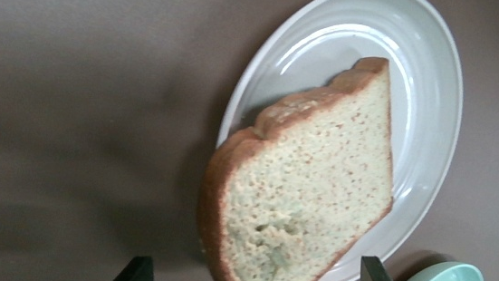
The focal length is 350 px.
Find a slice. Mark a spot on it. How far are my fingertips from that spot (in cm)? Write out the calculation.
Where the fingertips would meet: pixel (258, 263), depth ≈ 16.4 cm
Slice: pixel (296, 186), depth ≈ 18.2 cm
Forward = object depth − fingertip depth = 18.2 − 16.4 = 1.8 cm
Right of the fingertips ≈ 1.9 cm
Down from the fingertips ≈ -3.4 cm
Total distance = √(forward² + right² + down²) = √(1.8² + 1.9² + (-3.4)²) = 4.3 cm
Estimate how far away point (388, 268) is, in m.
0.331
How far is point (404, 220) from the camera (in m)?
0.285
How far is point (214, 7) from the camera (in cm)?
17.1
